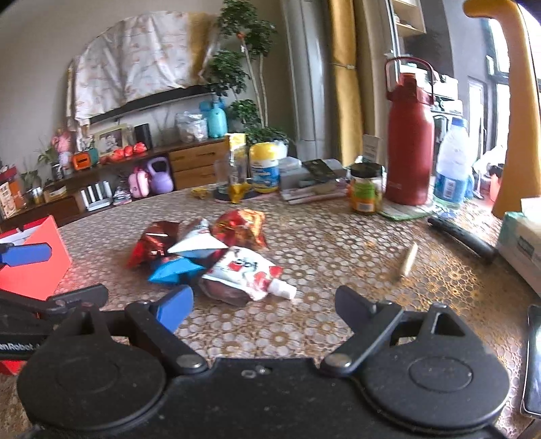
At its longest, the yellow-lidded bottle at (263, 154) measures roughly 11.2 cm.
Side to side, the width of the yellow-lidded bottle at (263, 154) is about 5.9 cm.
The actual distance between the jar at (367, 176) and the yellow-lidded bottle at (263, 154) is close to 22.5 cm.
